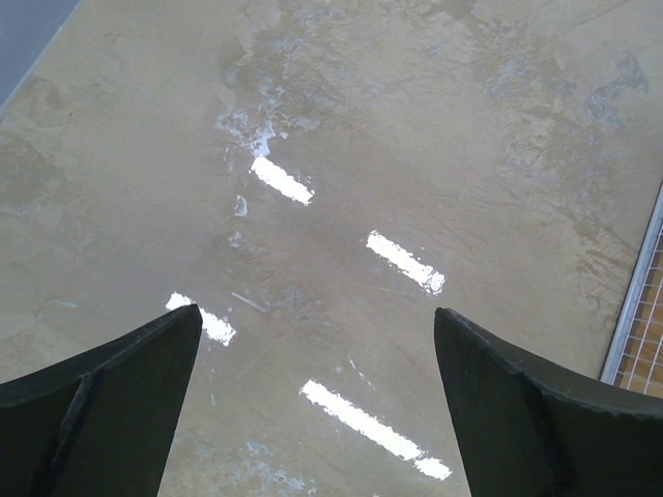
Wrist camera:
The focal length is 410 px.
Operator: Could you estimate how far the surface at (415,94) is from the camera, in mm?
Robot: 285 millimeters
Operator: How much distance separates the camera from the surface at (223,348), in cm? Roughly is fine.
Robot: 27 centimeters
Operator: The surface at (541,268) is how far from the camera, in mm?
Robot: 289 millimeters
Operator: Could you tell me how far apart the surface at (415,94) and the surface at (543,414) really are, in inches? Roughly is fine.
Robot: 10 inches
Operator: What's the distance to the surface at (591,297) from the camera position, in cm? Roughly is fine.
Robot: 29 centimeters
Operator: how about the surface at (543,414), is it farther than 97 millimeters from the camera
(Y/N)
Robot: N
